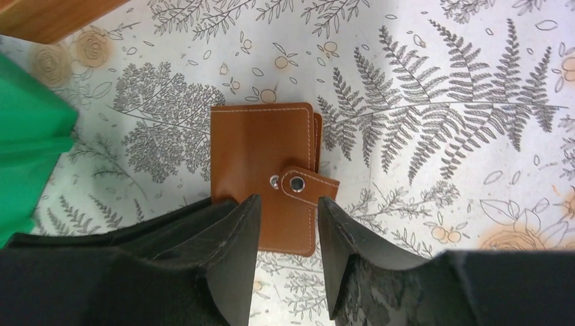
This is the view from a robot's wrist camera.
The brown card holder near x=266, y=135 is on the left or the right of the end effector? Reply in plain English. Going by the photo, left.
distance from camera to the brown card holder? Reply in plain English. Maybe 19.0 cm.
